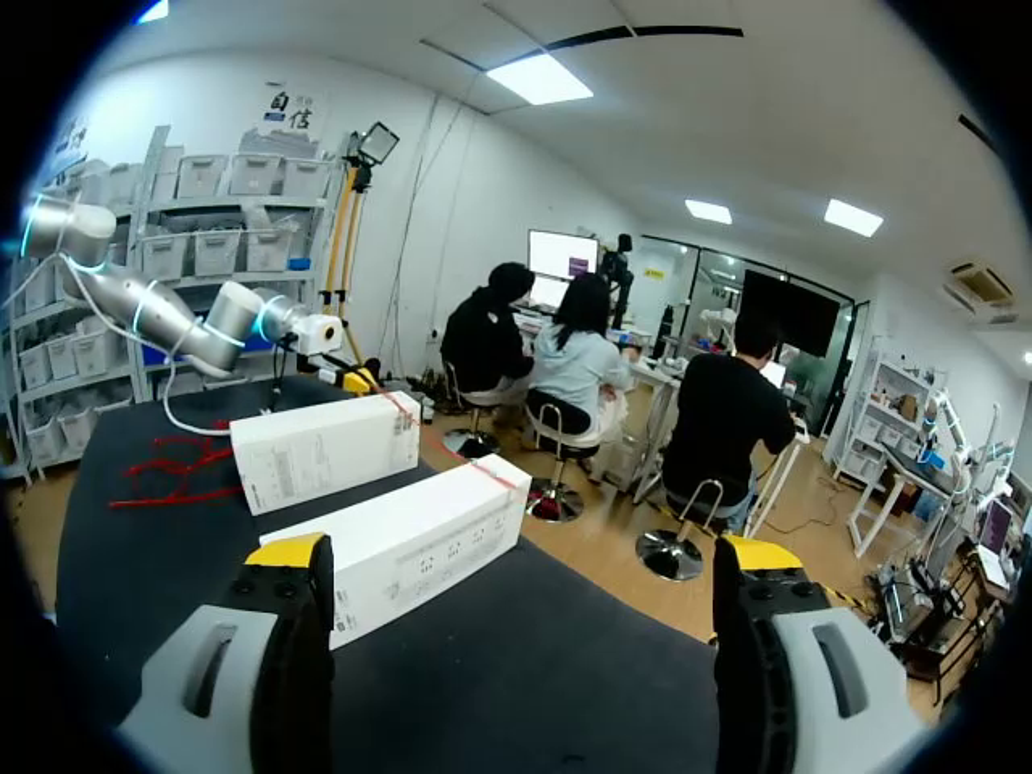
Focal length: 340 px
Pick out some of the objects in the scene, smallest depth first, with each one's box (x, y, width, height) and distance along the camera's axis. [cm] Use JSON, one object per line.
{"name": "white cardboard box", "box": [260, 455, 271, 193], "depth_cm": 24.0}
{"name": "white cardboard box", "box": [231, 392, 188, 124], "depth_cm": 34.0}
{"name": "black television", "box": [740, 271, 100, 87], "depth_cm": 135.6}
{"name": "black stool", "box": [526, 390, 74, 132], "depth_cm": 138.5}
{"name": "black stool", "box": [635, 479, 89, 103], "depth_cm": 142.9}
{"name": "computer monitor", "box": [761, 361, 26, 29], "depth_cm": 159.3}
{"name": "white desk", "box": [630, 361, 50, 144], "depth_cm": 166.5}
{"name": "black stool", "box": [443, 361, 58, 99], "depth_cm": 218.5}
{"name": "computer monitor", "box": [529, 231, 69, 48], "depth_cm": 243.6}
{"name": "computer monitor", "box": [529, 274, 40, 36], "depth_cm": 261.1}

